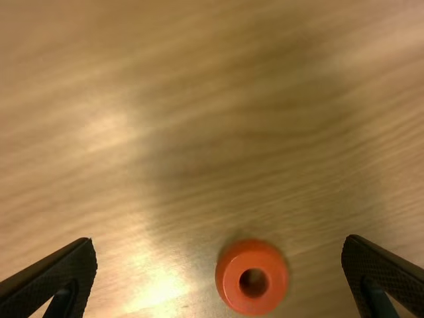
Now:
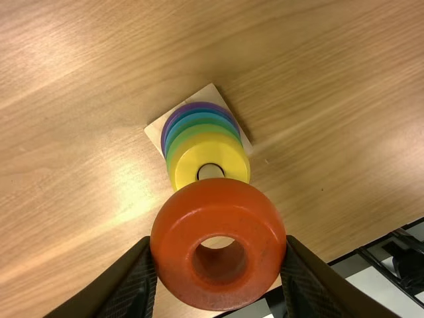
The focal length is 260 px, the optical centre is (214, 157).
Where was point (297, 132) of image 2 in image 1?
out of view
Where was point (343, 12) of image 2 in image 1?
out of view
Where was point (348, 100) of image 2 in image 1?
out of view
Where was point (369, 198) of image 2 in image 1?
out of view
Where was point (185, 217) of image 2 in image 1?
moved
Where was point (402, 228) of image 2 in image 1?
out of view
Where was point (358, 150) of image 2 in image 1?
out of view
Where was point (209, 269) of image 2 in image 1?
on the gripper
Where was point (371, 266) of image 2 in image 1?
out of view
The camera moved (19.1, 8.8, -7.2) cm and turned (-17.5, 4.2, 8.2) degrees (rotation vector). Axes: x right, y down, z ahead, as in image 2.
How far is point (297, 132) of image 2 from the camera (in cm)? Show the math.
Match in image 1: out of view, so can't triangulate
Depth ~ 29.7 cm
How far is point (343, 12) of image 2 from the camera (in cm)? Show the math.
Match in image 1: out of view, so can't triangulate
Depth ~ 27.1 cm
